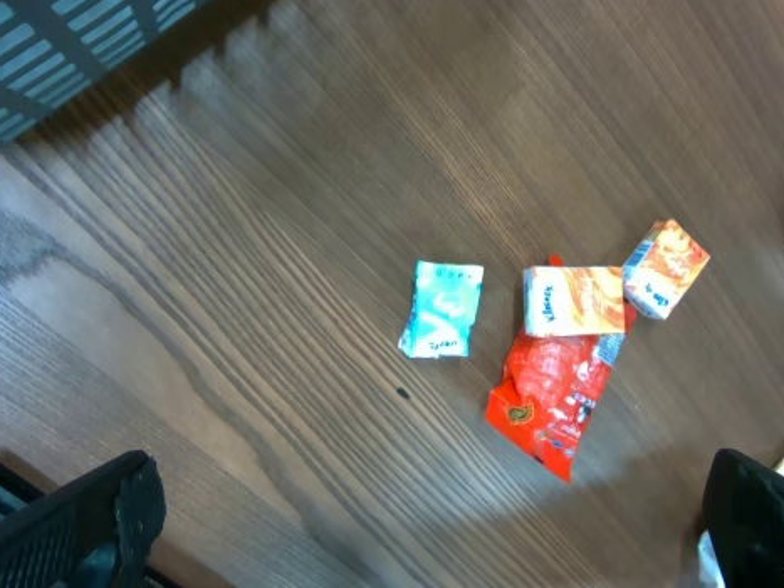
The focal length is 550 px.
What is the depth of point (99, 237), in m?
0.351
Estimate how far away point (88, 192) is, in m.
0.346
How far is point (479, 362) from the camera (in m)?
0.452
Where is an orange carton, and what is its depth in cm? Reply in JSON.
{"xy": [665, 262], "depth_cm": 46.7}
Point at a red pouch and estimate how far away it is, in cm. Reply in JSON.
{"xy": [543, 400], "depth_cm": 43.2}
